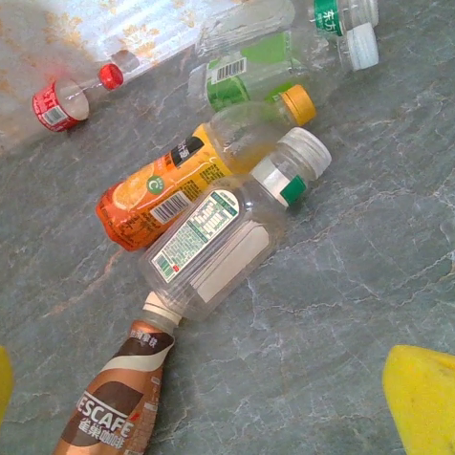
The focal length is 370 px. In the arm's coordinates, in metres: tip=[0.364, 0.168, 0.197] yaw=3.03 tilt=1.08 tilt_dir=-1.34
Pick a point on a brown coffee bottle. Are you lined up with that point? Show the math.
Brown coffee bottle: pixel (116, 398)
Where the gripper would land if lowered straight down: (355, 406)
Gap right in the picture ~ -0.146 m
Gap up in the picture ~ 0.008 m
Picture right, in the arm's axes = (cos(yaw), sin(yaw)) = (cos(3.03), sin(3.03)) = (-0.994, 0.111)
Picture up, in the arm's axes = (-sin(yaw), cos(yaw)) = (-0.111, -0.994)
Move = gap right * picture right + gap up * picture up = -0.146 * (-0.994, 0.111) + 0.008 * (-0.111, -0.994) = (0.144, -0.024) m
Goal = tip + move = (0.364, 0.168) + (0.144, -0.024) = (0.508, 0.144) m
Length of the move = sqrt(0.144**2 + (-0.024)**2) = 0.146 m
Lined up (within 0.02 m)? 0.146 >= 0.02, so no
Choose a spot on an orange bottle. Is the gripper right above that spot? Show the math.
Orange bottle: pixel (163, 187)
Where the gripper would land if lowered straight down: (355, 406)
Gap right in the picture ~ -0.106 m
Gap up in the picture ~ 0.165 m
Picture right, in the arm's axes = (cos(yaw), sin(yaw)) = (cos(3.03), sin(3.03)) = (-0.994, 0.111)
Picture up, in the arm's axes = (-sin(yaw), cos(yaw)) = (-0.111, -0.994)
Move = gap right * picture right + gap up * picture up = -0.106 * (-0.994, 0.111) + 0.165 * (-0.111, -0.994) = (0.087, -0.176) m
Goal = tip + move = (0.364, 0.168) + (0.087, -0.176) = (0.451, -0.008) m
Length of the move = sqrt(0.087**2 + (-0.176)**2) = 0.196 m
Lined up (within 0.02 m)? 0.196 >= 0.02, so no
